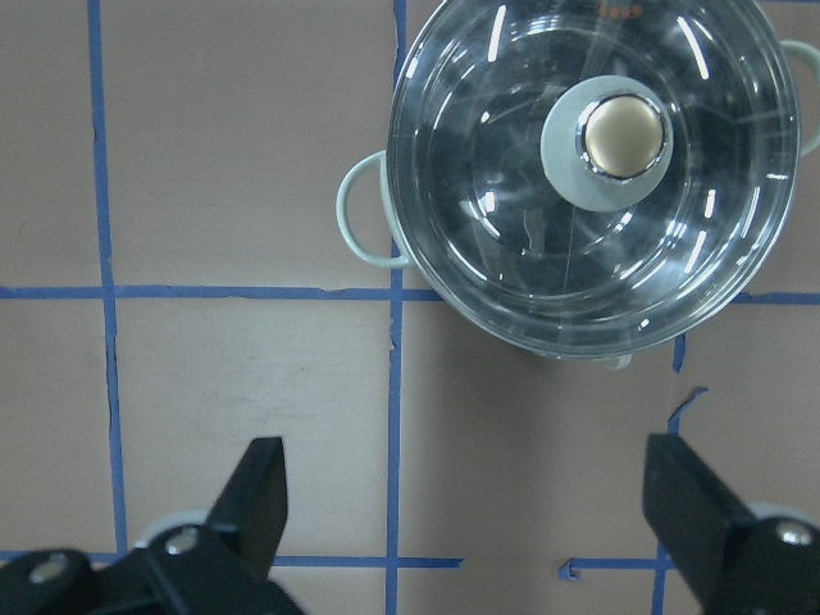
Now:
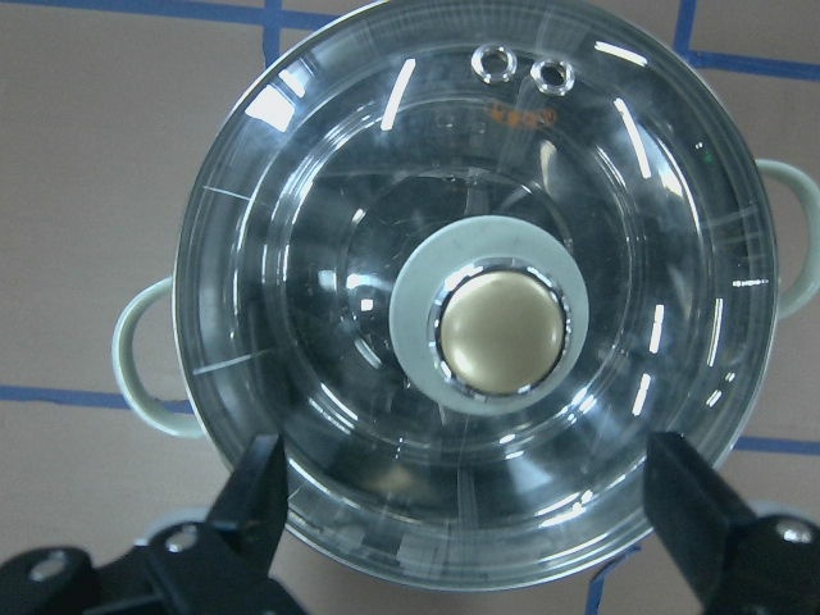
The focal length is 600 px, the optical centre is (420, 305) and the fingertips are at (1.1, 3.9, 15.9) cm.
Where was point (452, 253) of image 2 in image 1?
[581, 100]
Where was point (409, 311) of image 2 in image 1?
[555, 144]
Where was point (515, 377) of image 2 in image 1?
[636, 165]
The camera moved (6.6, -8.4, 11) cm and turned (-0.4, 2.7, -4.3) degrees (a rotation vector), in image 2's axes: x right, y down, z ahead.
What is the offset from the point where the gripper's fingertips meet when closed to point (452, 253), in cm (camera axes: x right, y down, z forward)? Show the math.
Same point in image 1: (581, 100)
Lens distortion: small
Without the rotation = (581, 100) rotated by (0.4, -2.7, 4.3) degrees = (566, 109)
Shift in y = 109 − 253 = -144 px
Pixels from centre = 109 − 305 = -196 px
Depth = (focal length × move down − pixels from centre × move ahead) ÷ shift = (600 × (-8.4) − (-196) × 11) ÷ (-144) = (-5040 − (-2156)) ÷ (-144) = -2884 ÷ (-144) = 20.0 cm
Right of the camera = (x − centre x) × depth ÷ focal length = (452 − 420) × 20.0 ÷ 600 = 1.1 cm
Down from the camera = (y − centre y) × depth ÷ focal length = (253 − 305) × 20.0 ÷ 600 = -1.7 cm
Offset = (right, down, depth) − fingertips = (1.1, -1.7, 20.0) − (1.1, 3.9, 15.9) = (0.0, -5.6, 4.1) cm
Would closing now pinch that exact spot? no
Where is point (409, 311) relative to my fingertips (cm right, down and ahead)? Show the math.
Same point in image 1: (555, 144)
Lens distortion: small
Without the rotation = (555, 144) rotated by (0.4, -2.7, 4.3) degrees = (538, 151)
Shift in y = 151 − 311 = -160 px
Pixels from centre = 151 − 305 = -154 px
Depth = (focal length × move down − pixels from centre × move ahead) ÷ shift = (600 × (-8.4) − (-154) × 11) ÷ (-160) = (-5040 − (-1694)) ÷ (-160) = -3346 ÷ (-160) = 20.9 cm
Right of the camera = (x − centre x) × depth ÷ focal length = (409 − 420) × 20.9 ÷ 600 = -0.4 cm
Down from the camera = (y − centre y) × depth ÷ focal length = (311 − 305) × 20.9 ÷ 600 = 0.2 cm
Offset = (right, down, depth) − fingertips = (-0.4, 0.2, 20.9) − (1.1, 3.9, 15.9) = (-1.5, -3.7, 5.0) cm
Would closing now pinch that exact spot? no
